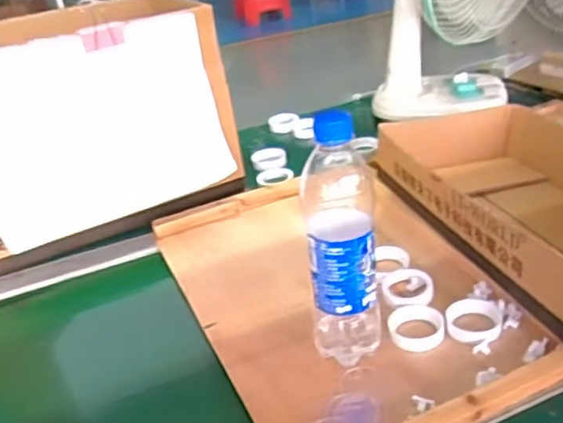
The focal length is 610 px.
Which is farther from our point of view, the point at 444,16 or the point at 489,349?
the point at 444,16

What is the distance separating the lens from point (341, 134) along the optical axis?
0.479m

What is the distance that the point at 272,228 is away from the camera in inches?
32.43

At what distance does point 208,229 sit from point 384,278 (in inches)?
11.21

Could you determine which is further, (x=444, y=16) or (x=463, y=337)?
(x=444, y=16)

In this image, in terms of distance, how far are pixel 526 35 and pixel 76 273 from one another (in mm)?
958

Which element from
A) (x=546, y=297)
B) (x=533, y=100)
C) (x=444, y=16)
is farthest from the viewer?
(x=533, y=100)

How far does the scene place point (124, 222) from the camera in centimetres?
82.9

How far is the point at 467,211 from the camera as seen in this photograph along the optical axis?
0.615 meters

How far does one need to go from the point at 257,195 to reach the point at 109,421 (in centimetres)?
39.9

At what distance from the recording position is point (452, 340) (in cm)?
57.1

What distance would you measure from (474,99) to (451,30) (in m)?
0.127

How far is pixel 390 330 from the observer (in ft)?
1.938

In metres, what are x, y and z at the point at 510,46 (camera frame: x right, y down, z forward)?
(0.470, -0.331, 1.269)

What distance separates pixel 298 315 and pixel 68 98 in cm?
37.1

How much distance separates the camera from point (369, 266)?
0.517 meters

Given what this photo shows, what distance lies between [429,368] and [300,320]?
0.491 ft

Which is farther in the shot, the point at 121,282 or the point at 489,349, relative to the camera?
the point at 121,282

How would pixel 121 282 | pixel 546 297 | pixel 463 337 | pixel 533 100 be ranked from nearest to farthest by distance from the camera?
pixel 546 297
pixel 463 337
pixel 121 282
pixel 533 100

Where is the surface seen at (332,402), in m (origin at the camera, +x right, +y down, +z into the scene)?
(0.045, 0.168, 0.520)

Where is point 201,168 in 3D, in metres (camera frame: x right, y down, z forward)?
(-0.102, -0.053, 0.830)

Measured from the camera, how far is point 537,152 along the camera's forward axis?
83.8 cm

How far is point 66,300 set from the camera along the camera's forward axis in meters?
0.839
